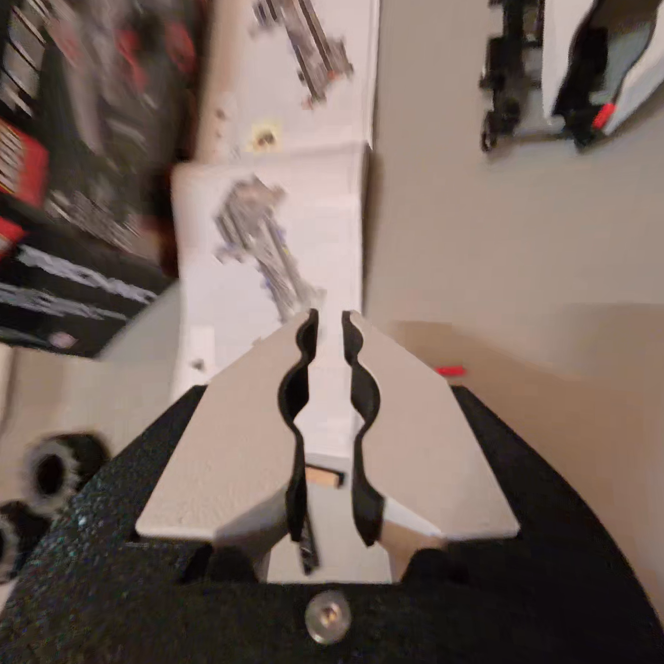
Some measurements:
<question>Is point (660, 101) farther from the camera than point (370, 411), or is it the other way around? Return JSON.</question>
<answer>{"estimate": "point (660, 101)"}</answer>
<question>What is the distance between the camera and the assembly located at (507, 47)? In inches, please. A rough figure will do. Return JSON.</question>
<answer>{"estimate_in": 8}</answer>
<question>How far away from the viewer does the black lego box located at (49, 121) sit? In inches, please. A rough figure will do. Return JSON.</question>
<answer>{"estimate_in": 8}</answer>
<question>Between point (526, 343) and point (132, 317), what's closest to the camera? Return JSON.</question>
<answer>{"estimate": "point (526, 343)"}</answer>
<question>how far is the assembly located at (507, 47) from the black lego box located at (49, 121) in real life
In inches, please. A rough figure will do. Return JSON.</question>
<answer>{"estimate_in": 9}</answer>
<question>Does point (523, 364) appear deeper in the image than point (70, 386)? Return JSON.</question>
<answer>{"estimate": false}</answer>
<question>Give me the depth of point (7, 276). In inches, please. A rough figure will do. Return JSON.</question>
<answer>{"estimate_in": 8}</answer>
